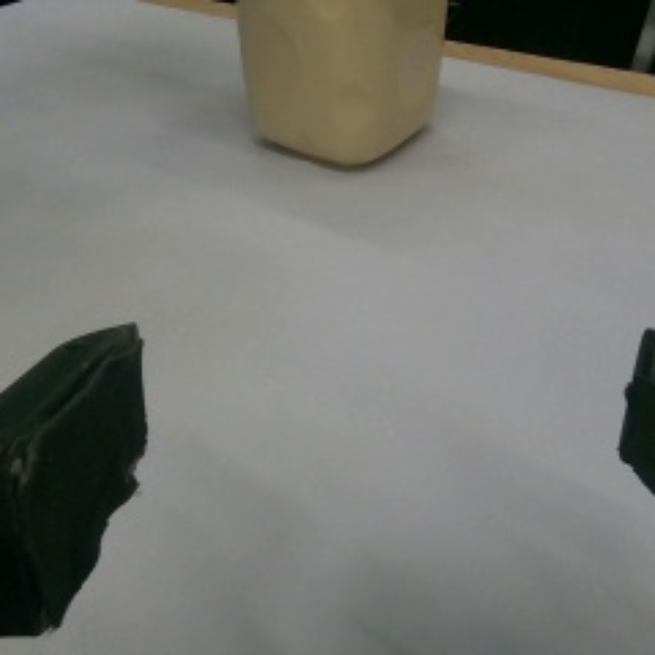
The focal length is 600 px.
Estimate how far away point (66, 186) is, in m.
0.30
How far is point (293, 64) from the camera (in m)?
0.27
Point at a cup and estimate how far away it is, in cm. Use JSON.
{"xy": [342, 66], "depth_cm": 25.7}
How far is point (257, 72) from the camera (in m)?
0.28
